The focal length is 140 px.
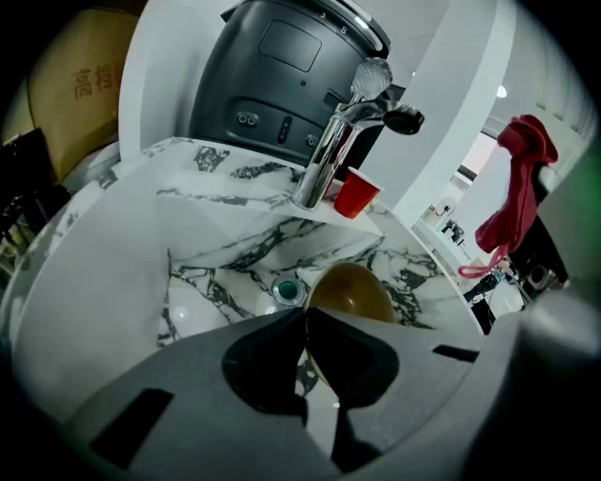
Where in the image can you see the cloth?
(517,187)

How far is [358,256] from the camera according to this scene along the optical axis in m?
0.312

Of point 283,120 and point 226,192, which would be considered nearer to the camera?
point 226,192

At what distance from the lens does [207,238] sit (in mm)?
170

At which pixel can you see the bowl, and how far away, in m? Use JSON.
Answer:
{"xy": [353, 289], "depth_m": 0.151}

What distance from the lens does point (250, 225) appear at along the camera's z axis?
176 mm

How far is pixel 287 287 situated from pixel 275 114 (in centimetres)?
46.5

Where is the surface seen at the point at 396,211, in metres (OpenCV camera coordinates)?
(0.307, -0.088, 0.405)

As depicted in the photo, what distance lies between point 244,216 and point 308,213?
9.0cm

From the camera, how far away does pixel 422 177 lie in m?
0.322

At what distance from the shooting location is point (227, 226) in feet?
0.549

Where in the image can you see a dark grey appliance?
[281, 75]

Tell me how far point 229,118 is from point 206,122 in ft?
0.231

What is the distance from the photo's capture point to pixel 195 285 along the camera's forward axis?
0.184 metres

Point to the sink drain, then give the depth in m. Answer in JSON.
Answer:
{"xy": [287, 291], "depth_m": 0.247}

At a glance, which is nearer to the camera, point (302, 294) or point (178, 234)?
point (178, 234)

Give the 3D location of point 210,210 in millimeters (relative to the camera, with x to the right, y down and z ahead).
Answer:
(-104, -32, 145)

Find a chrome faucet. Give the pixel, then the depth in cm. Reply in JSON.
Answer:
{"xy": [333, 141], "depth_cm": 15.4}

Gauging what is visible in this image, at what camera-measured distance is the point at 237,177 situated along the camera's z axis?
0.651 ft

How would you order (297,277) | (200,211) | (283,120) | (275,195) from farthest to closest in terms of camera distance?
(283,120) > (297,277) > (275,195) > (200,211)

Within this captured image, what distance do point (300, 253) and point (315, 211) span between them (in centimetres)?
7.6

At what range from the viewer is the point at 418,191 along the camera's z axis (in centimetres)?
36.0

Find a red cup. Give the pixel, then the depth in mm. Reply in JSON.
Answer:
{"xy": [357, 195], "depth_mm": 223}
